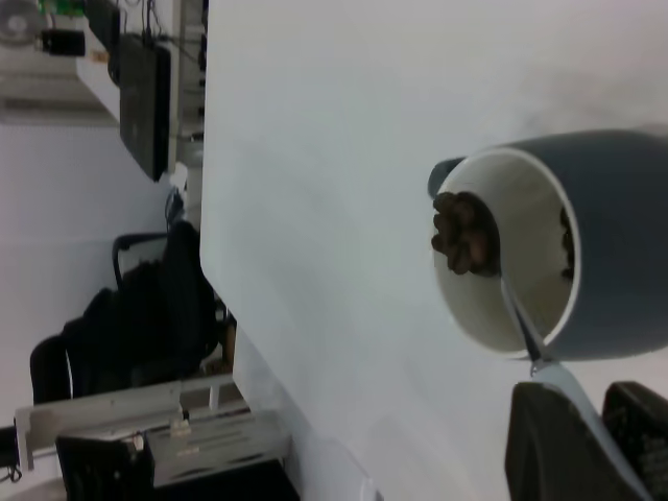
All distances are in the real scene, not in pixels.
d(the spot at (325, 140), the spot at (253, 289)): 236 millimeters
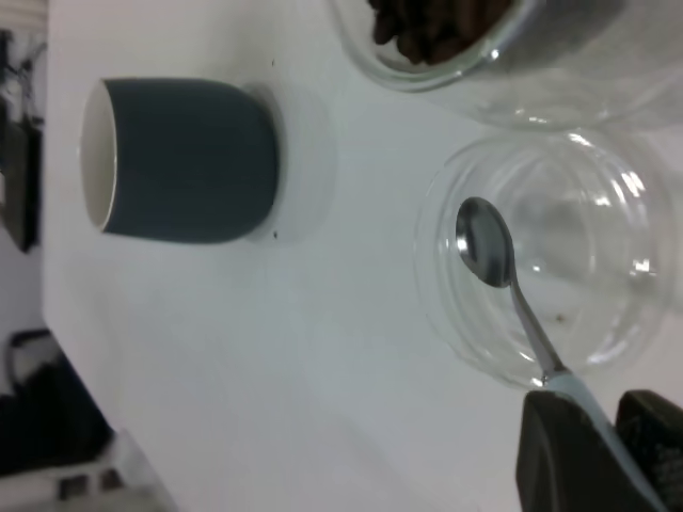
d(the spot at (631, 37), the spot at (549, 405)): 120 millimeters
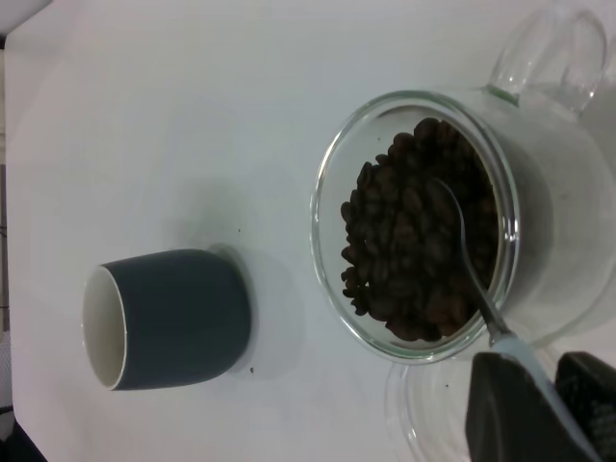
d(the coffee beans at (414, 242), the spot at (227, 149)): 241 millimeters
